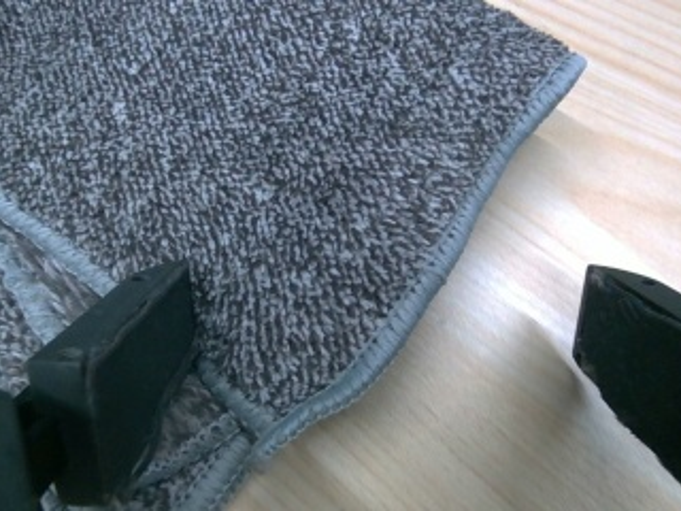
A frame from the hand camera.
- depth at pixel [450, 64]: 99 mm
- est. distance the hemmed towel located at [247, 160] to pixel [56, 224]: 42 mm
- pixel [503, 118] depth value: 95 mm
